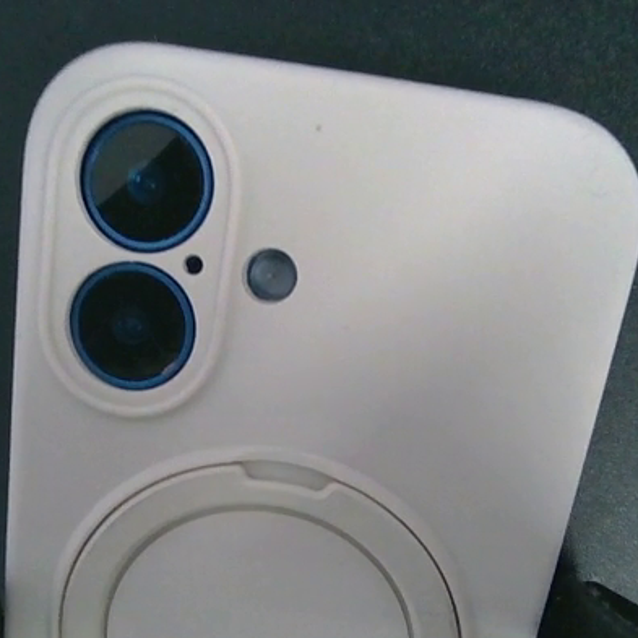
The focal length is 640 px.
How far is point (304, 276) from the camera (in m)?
0.078
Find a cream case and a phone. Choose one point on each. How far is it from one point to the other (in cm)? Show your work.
Cream case: at (403, 325), depth ≈ 7.9 cm
Phone: at (145, 181), depth ≈ 7.7 cm
Gap across the image ≈ 3.6 cm
Depth gap = 7.9 − 7.7 = 0.2 cm
Distance = √(gap across the image² + depth gap²) = √(3.6² + 0.2²) = 3.6 cm
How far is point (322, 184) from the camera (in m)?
0.075
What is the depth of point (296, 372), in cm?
8.1
